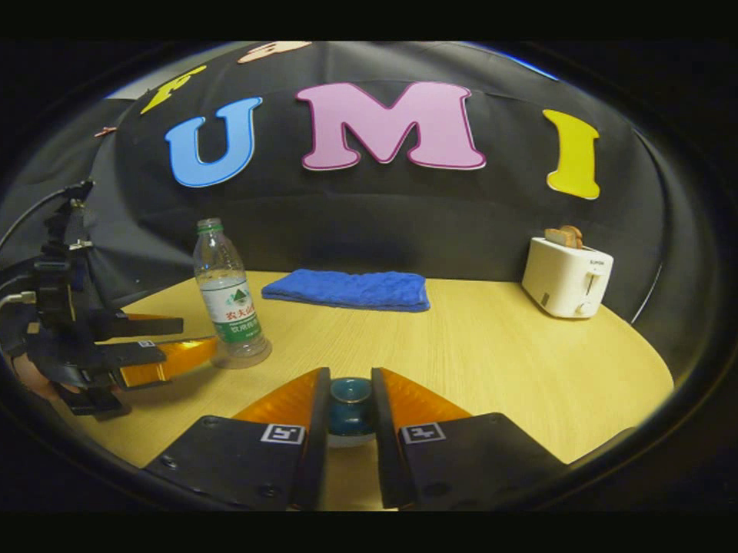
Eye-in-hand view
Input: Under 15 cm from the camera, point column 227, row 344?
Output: No
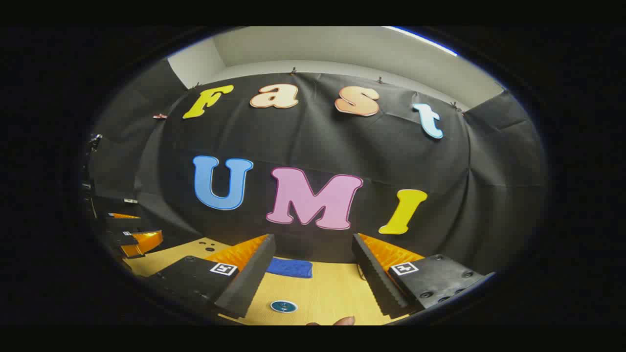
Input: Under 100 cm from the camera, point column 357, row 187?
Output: Yes
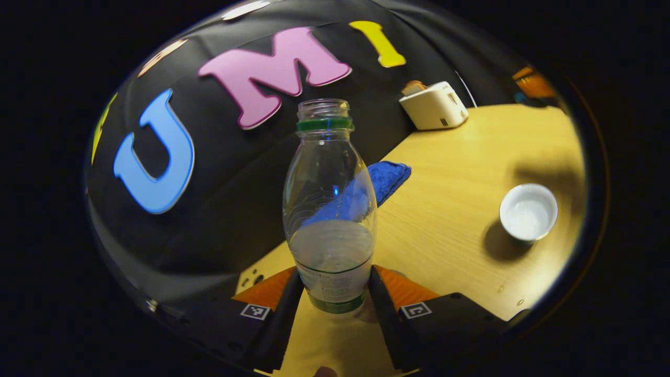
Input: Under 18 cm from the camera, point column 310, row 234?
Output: Yes
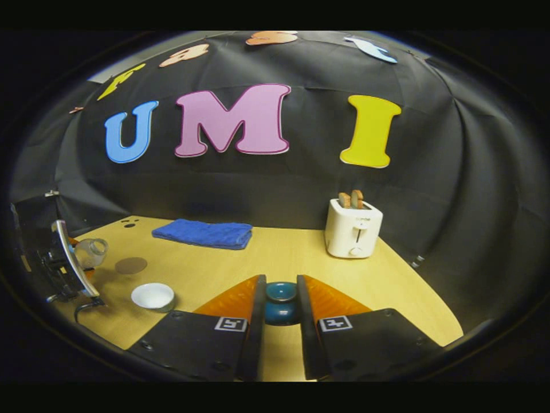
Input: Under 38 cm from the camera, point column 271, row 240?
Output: No
